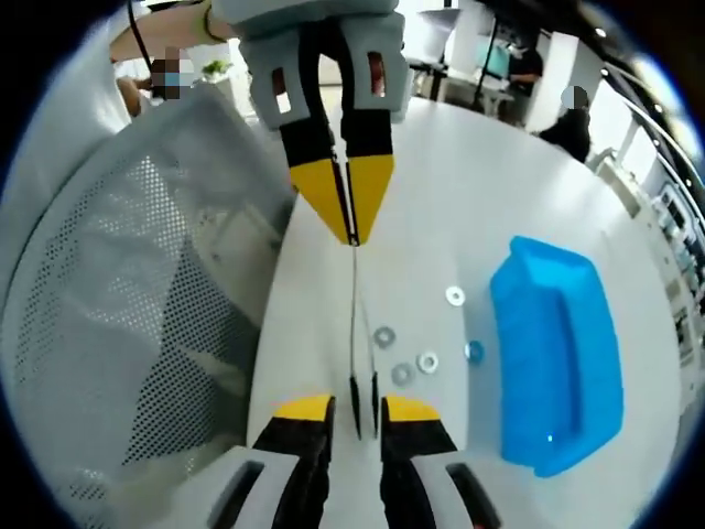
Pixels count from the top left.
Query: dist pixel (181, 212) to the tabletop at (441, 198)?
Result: about 25.4 cm
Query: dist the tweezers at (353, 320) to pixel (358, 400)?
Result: about 5.7 cm
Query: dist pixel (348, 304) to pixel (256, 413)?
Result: about 10.4 cm
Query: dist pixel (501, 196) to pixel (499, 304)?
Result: about 18.5 cm
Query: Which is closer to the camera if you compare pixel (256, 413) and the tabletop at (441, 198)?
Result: pixel (256, 413)
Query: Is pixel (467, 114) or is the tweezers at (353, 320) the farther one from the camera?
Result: pixel (467, 114)
